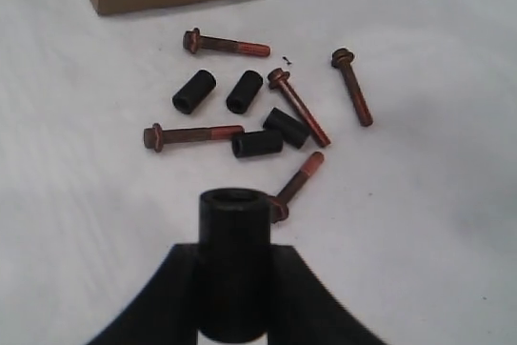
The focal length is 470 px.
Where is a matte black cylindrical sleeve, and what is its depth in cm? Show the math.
Pixel: (231, 271)
Edge pixels: (235, 188), (235, 342)
Size in the image = 342 − 188 = 154 px
Physical size ≈ 3.6 cm
Depth = focal length × physical size ÷ size in the image = 470 × 3.6 ÷ 154 = 11.0 cm
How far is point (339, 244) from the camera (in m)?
0.331
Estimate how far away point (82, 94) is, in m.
0.344
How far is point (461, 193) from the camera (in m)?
0.386
